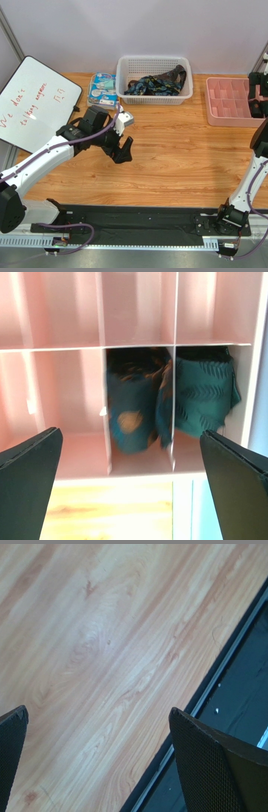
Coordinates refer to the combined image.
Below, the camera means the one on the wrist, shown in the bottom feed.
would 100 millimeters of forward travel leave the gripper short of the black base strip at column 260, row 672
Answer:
yes
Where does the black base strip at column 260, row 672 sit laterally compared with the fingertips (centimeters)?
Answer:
right 25.0
